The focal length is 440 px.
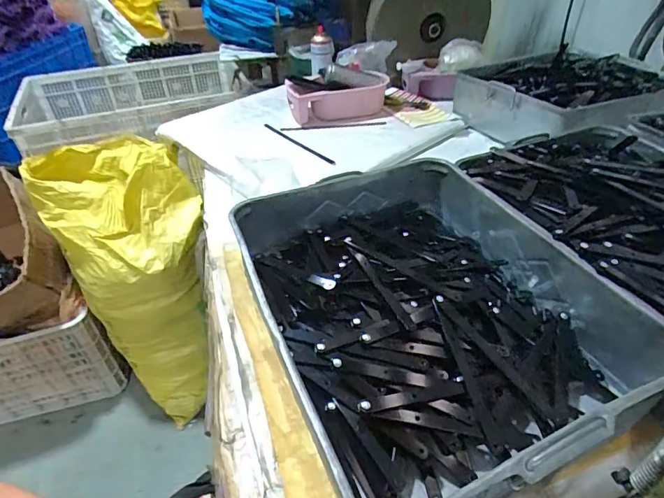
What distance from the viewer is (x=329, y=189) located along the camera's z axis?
0.734 m

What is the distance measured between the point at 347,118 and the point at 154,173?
0.553m

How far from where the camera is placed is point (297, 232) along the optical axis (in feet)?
2.512

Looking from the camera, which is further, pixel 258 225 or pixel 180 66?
pixel 180 66

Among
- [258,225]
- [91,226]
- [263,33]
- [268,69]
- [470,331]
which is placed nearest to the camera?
[470,331]

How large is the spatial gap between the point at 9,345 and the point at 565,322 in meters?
1.409

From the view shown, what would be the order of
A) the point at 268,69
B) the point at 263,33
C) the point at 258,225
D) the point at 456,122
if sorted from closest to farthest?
the point at 258,225 → the point at 456,122 → the point at 263,33 → the point at 268,69

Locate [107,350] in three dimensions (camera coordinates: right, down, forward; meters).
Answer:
(-0.711, 0.323, 1.390)

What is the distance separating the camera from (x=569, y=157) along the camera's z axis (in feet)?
2.718

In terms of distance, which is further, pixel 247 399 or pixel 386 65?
pixel 386 65

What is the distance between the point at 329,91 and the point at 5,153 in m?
2.065

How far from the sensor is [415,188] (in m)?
0.797

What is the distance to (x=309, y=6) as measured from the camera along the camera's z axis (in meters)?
1.633

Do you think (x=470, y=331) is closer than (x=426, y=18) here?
Yes

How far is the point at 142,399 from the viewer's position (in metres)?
1.486

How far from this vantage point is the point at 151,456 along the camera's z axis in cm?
134.2

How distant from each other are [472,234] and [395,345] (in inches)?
11.65

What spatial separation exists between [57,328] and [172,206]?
0.523 m

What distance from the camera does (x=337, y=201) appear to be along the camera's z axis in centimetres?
75.0

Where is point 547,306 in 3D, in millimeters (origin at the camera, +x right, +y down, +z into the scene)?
(313, 84, 635)

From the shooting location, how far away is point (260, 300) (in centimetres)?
52.6

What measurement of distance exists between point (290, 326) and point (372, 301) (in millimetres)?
120

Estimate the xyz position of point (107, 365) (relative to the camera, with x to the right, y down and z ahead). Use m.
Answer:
(-0.729, 0.378, 1.422)
